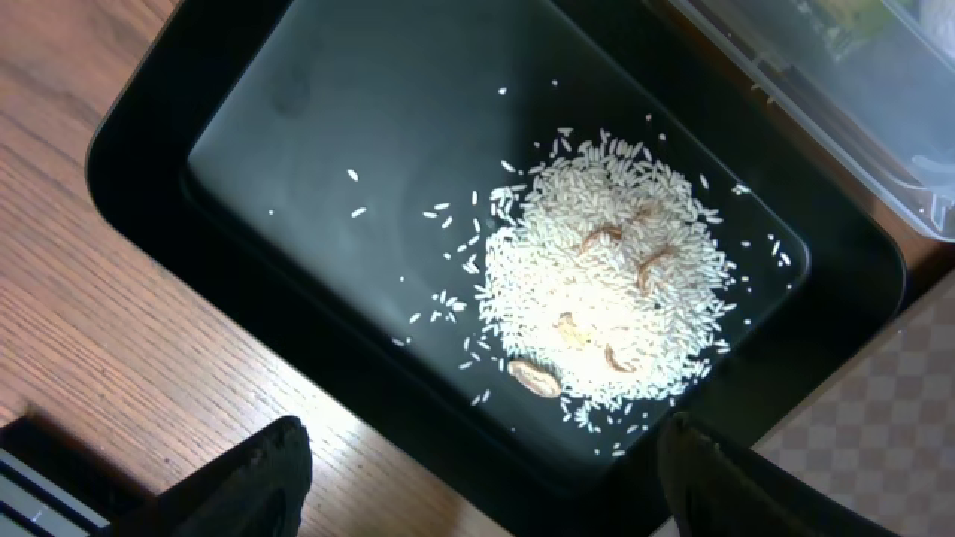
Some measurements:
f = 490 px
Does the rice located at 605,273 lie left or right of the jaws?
right
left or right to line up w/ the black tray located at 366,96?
left
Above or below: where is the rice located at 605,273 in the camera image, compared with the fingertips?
above
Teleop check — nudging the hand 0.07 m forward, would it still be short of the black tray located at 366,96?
yes
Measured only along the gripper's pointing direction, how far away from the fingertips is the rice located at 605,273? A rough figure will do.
5 in
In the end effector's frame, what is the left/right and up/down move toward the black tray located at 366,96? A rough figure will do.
left 2 in, up 2 in
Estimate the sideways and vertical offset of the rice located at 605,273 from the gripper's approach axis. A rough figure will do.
right 2 in, down 1 in
